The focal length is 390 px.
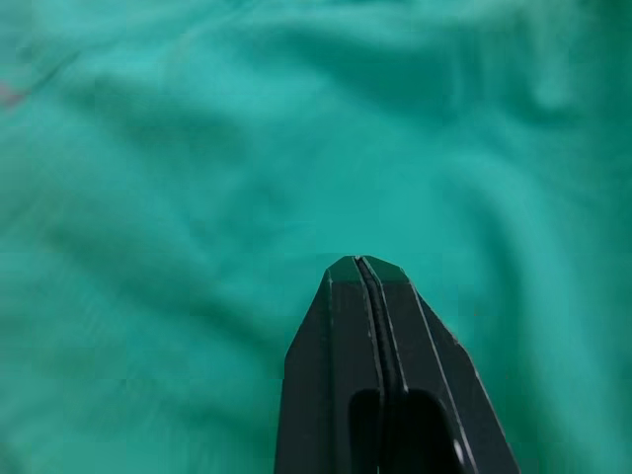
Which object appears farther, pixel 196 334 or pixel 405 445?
pixel 196 334

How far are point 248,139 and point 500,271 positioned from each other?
7.1 cm

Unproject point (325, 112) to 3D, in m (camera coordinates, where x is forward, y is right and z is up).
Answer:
(0.109, 0.003, 0.035)

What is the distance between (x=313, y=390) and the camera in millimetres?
59

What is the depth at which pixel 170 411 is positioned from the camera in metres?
0.093

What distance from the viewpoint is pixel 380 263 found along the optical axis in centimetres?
8.4

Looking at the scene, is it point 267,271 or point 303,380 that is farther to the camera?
point 267,271

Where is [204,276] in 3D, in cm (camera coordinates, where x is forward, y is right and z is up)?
(9.5, -2.6, -1.0)

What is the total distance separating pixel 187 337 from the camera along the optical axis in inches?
3.71

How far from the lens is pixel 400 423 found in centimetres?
6.1

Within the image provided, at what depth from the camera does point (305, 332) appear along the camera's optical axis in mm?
68

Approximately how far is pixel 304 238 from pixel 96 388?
0.197 feet

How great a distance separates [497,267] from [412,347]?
44mm

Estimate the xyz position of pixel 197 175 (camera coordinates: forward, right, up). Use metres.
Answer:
(0.098, -0.029, 0.015)

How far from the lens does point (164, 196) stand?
9.6 cm

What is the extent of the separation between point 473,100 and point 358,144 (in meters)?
0.038

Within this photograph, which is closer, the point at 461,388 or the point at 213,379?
the point at 461,388

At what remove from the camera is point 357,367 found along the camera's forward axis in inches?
2.39

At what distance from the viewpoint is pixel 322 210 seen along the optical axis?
10.6 centimetres

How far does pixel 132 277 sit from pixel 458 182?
0.089 metres

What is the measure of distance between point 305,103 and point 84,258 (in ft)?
0.225
